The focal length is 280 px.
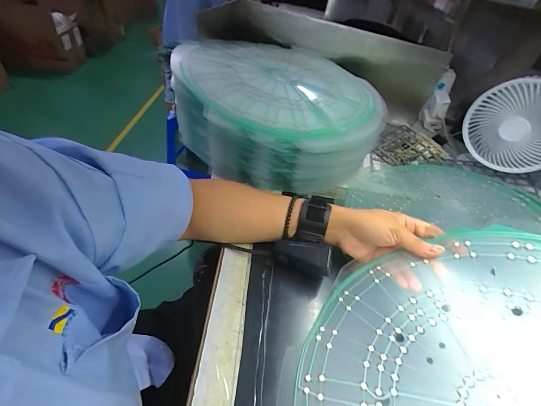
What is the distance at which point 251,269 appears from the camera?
0.352 m

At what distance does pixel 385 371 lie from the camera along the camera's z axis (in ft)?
0.861

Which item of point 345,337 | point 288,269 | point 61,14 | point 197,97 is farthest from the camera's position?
point 61,14

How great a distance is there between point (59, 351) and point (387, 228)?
33.1cm

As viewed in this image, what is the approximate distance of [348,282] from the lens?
13.12 inches

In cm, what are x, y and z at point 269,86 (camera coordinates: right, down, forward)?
(-0.2, -19.1, 45.1)

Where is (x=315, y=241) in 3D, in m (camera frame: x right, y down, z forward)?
(0.055, 0.048, 0.340)

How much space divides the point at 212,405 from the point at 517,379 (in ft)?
0.868

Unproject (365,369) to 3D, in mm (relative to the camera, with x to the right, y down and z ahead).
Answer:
(92, 160, 267)

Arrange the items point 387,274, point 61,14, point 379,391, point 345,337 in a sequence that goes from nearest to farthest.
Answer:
point 379,391 → point 345,337 → point 387,274 → point 61,14

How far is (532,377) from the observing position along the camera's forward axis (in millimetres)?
233

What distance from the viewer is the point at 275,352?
0.285 metres

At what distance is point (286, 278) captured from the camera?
0.355 m

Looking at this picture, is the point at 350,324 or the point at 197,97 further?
the point at 197,97

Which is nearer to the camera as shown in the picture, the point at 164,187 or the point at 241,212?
the point at 164,187

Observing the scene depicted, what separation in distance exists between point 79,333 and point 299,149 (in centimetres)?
31.8

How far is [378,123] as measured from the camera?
457 millimetres

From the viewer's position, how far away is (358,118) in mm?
451

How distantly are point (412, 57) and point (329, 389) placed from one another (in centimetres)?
61.7

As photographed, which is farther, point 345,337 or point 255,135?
point 255,135

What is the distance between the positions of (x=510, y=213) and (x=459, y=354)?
1.069ft

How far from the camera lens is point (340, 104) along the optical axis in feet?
1.551

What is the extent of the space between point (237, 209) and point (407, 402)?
0.835 feet
